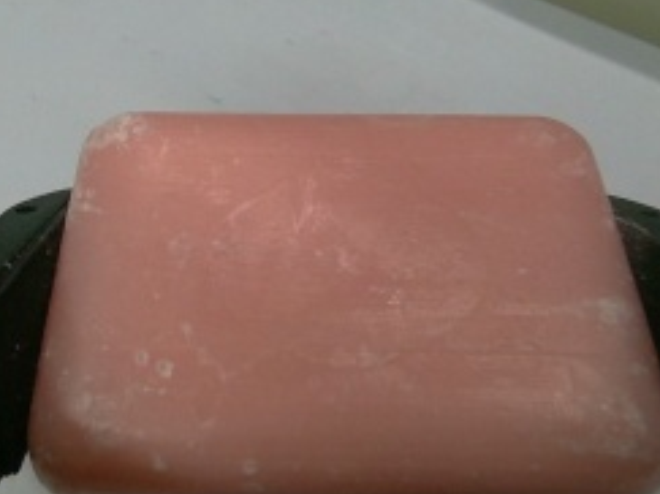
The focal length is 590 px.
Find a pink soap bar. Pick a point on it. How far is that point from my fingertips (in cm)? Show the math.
Where the fingertips would meet: pixel (325, 234), depth ≈ 11.2 cm
Pink soap bar: pixel (349, 327), depth ≈ 6.9 cm
Ahead = object depth - fingertip depth = 6.9 - 11.2 = -4.3 cm
Right of the fingertips ≈ -0.1 cm
Down from the fingertips ≈ 0.8 cm
Distance = √(ahead² + right² + down²) = √((-4.3)² + (-0.1)² + 0.8²) = 4.4 cm
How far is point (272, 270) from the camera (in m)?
0.07
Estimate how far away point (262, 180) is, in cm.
7.9
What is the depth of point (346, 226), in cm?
7.5
